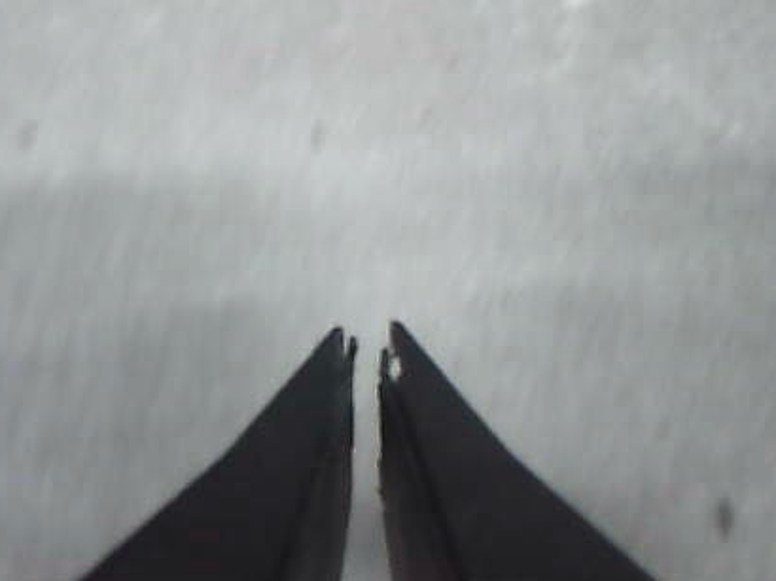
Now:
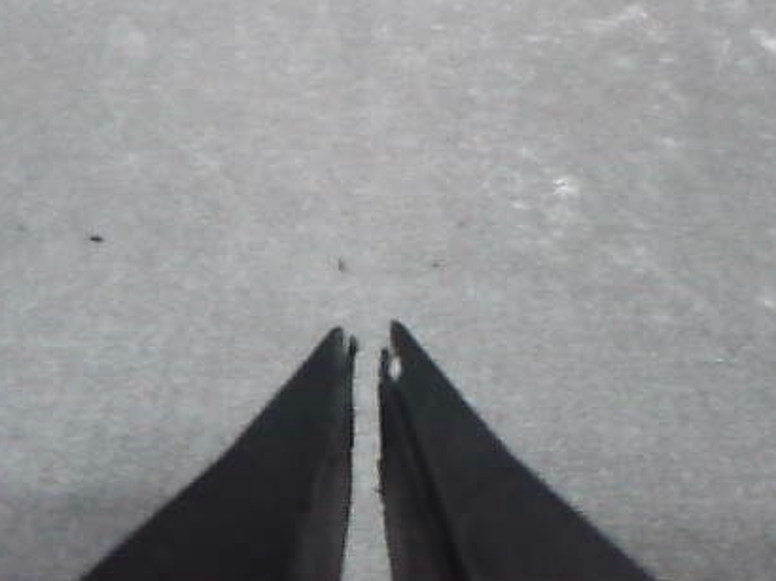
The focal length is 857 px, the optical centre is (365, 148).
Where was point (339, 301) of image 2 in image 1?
[316, 182]
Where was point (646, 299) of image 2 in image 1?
[671, 134]
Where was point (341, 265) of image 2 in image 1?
[314, 139]
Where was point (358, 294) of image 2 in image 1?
[337, 171]
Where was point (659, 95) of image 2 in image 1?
out of view
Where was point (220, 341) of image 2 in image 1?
[183, 250]
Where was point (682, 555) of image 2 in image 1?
[708, 442]
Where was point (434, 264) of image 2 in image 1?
[422, 119]
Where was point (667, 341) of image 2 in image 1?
[695, 185]
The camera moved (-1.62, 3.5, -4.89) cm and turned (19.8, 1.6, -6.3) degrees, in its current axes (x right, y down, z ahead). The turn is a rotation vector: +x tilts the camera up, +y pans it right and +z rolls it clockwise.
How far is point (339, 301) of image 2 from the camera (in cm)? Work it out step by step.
Same point in image 1: (316, 182)
Lens distortion: small
Without the rotation = (316, 182) rotated by (-19.8, -1.6, 6.3) degrees = (266, 488)
Shift in y = 488 - 301 = 187 px
Pixels from centre = 488 - 148 = 340 px
Depth = (focal length * move down - pixels from centre * move ahead) / shift = (857 * 3.5 - 340 * (-4.89)) / 187 = (2999.5 - (-1662.6)) / 187 = 4662.1 / 187 = 24.9 cm
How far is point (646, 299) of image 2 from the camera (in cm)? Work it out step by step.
Same point in image 1: (671, 134)
Lens distortion: small
Without the rotation = (671, 134) rotated by (-19.8, -1.6, 6.3) degrees = (645, 474)
Shift in y = 474 - 299 = 175 px
Pixels from centre = 474 - 148 = 326 px
Depth = (focal length * move down - pixels from centre * move ahead) / shift = (857 * 3.5 - 326 * (-4.89)) / 175 = (2999.5 - (-1594.14)) / 175 = 4593.64 / 175 = 26.2 cm
